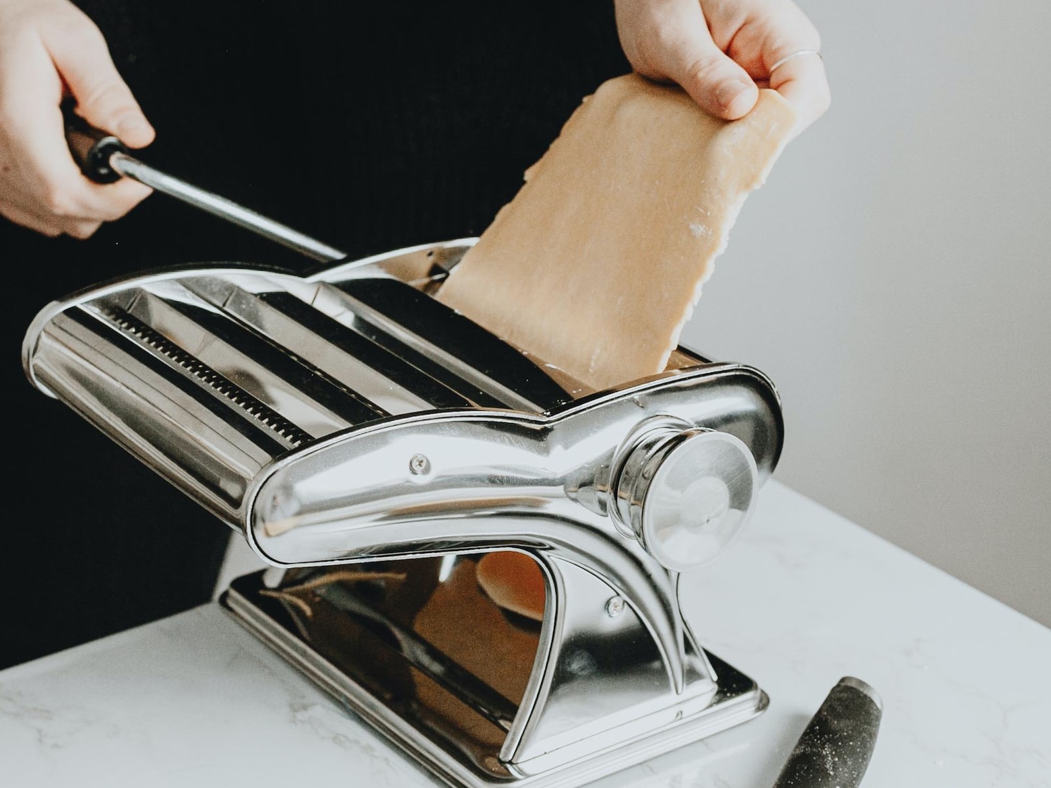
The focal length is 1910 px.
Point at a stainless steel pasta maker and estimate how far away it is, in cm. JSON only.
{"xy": [437, 505], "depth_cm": 55.9}
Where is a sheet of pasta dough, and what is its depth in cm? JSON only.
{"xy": [618, 228], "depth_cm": 61.7}
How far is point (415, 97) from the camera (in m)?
0.800
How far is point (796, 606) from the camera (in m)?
0.723
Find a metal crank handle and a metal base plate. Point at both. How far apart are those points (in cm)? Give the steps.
Metal crank handle: pixel (124, 162), depth ≈ 65.0 cm
Metal base plate: pixel (446, 725), depth ≈ 62.3 cm
Difference in the image plane ≈ 21.7 cm
Depth difference = 65.0 − 62.3 = 2.7 cm
Distance = √(difference in the image plane² + depth difference²) = √(21.7² + 2.7²) = 21.9 cm
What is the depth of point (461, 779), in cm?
60.6
